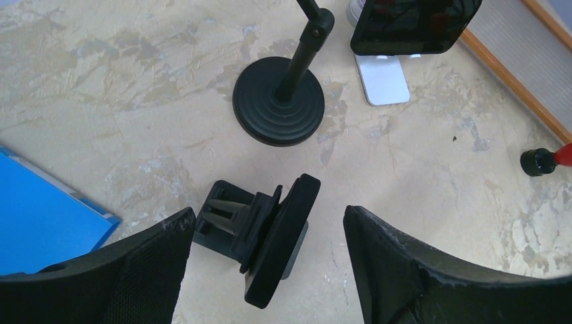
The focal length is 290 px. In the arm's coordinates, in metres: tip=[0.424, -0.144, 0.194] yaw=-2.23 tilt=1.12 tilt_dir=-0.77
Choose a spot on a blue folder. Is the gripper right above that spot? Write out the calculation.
Blue folder: at (40, 216)
Where the gripper would land: (275, 213)
Error right in the image ~ -0.185 m
Error up in the image ~ 0.008 m
Image right, in the arm's axes = (cos(yaw), sin(yaw)) = (cos(-2.23), sin(-2.23)) = (-0.612, -0.790)
Image up, in the arm's axes = (-sin(yaw), cos(yaw)) = (0.790, -0.612)
Move = error right * image right + error up * image up = -0.185 * (-0.612, -0.790) + 0.008 * (0.790, -0.612) = (0.120, 0.141) m
Goal = tip + move = (0.424, -0.144) + (0.120, 0.141) = (0.544, -0.003) m
Distance to move = sqrt(0.120**2 + 0.141**2) = 0.185 m
Lined up (within 0.02 m)? 0.185 >= 0.02, so no
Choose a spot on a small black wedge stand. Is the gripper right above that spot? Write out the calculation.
Small black wedge stand: at (226, 218)
Where the gripper would land: (275, 213)
Error right in the image ~ -0.022 m
Error up in the image ~ 0.007 m
Image right, in the arm's axes = (cos(yaw), sin(yaw)) = (cos(-2.23), sin(-2.23)) = (-0.612, -0.790)
Image up, in the arm's axes = (-sin(yaw), cos(yaw)) = (0.790, -0.612)
Move = error right * image right + error up * image up = -0.022 * (-0.612, -0.790) + 0.007 * (0.790, -0.612) = (0.019, 0.013) m
Goal = tip + move = (0.424, -0.144) + (0.019, 0.013) = (0.443, -0.131) m
Distance to move = sqrt(0.019**2 + 0.013**2) = 0.023 m
Lined up (within 0.02 m)? 0.023 >= 0.02, so no
